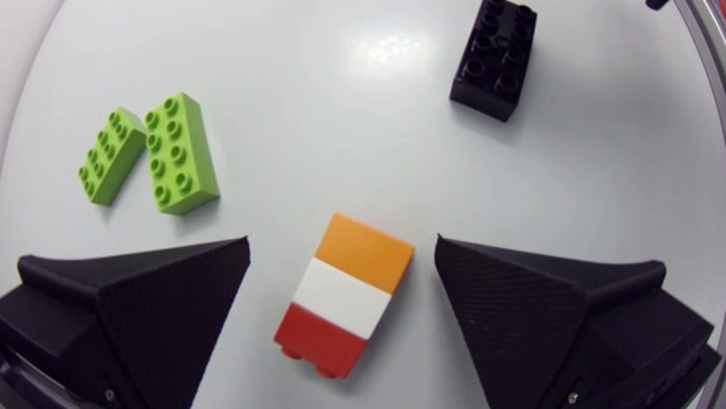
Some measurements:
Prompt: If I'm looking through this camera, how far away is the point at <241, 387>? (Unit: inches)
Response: 5.4 inches.

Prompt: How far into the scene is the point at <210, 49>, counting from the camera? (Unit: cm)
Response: 16.8 centimeters.

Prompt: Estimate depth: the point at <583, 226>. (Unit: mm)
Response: 124 millimeters.

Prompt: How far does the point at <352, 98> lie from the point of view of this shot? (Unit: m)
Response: 0.149 meters.

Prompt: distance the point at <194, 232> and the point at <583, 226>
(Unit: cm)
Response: 20.3 centimeters.

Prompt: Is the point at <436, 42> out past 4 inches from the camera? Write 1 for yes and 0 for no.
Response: 1

